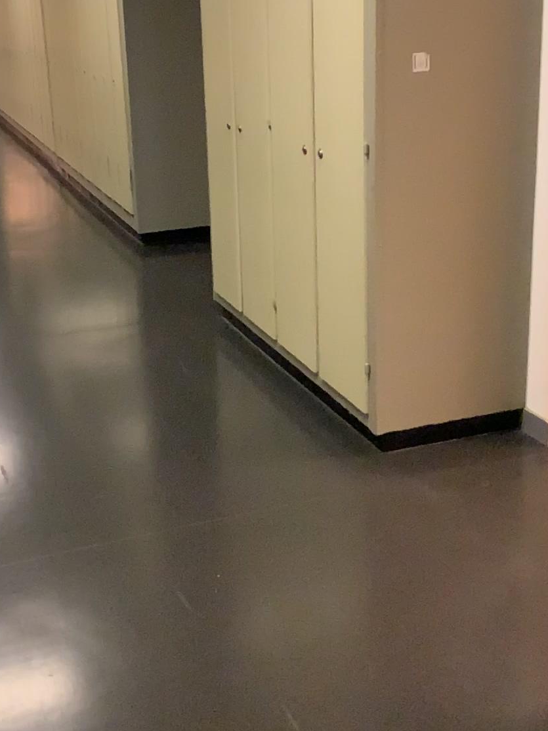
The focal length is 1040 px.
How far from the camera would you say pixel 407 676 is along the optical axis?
2285 millimetres

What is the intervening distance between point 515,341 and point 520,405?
23 centimetres

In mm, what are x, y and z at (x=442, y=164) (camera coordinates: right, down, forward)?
(502, -600, 3085)

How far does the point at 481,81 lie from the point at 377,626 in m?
1.61

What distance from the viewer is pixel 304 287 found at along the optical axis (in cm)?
364

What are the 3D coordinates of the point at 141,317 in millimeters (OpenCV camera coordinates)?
(-601, -221, 4734)

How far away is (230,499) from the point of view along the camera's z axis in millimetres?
3077

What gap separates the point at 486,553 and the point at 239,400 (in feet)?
4.24

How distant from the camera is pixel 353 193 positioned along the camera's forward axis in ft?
10.4

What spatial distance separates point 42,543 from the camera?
9.35 feet

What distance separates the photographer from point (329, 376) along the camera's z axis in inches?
140

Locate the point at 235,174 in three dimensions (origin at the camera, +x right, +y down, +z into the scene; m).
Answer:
(-0.16, -0.78, 4.19)

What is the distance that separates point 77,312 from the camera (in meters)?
4.83

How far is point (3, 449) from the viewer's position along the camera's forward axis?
11.2 ft

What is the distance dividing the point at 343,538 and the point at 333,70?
139 cm

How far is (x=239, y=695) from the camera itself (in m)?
2.24
